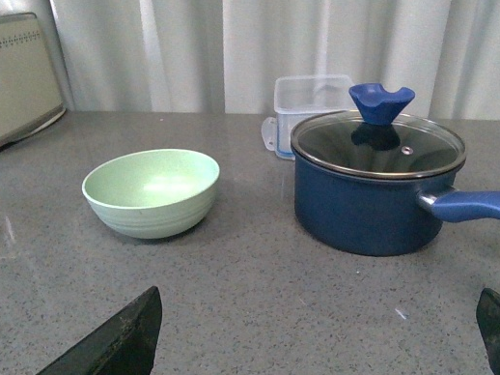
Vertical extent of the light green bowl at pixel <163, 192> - 0.06 m
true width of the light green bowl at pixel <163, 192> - 0.12 m
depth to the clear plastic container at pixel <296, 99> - 0.73 m
